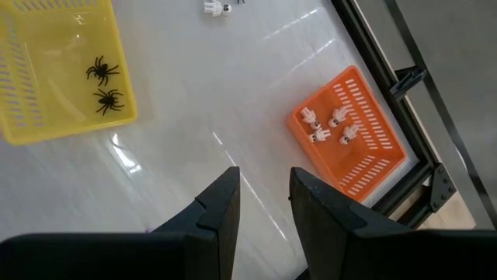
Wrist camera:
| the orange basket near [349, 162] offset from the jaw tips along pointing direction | 25.0 centimetres |
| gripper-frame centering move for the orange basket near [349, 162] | 14.5 centimetres to the right, 11.1 centimetres down |
